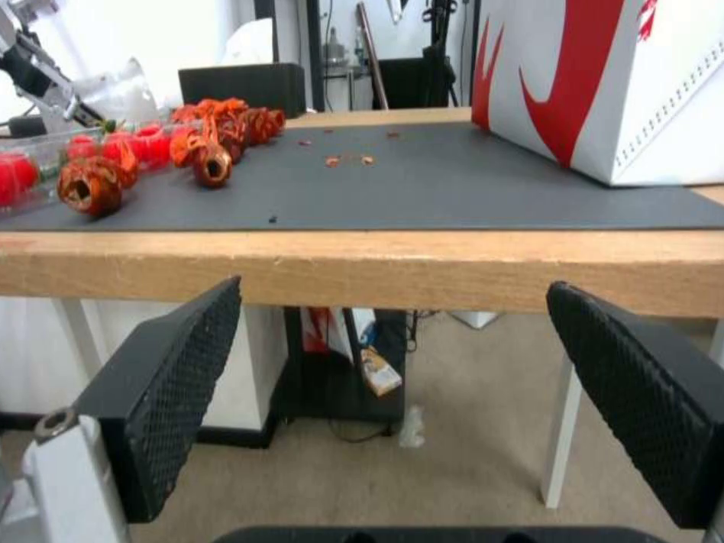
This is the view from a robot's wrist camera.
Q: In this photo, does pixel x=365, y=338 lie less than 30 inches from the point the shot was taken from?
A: No.
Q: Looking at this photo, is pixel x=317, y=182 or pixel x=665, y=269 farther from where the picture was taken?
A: Pixel x=317, y=182.
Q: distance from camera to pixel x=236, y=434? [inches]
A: 45.3 inches.
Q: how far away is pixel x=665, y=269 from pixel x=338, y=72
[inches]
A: 72.1 inches.
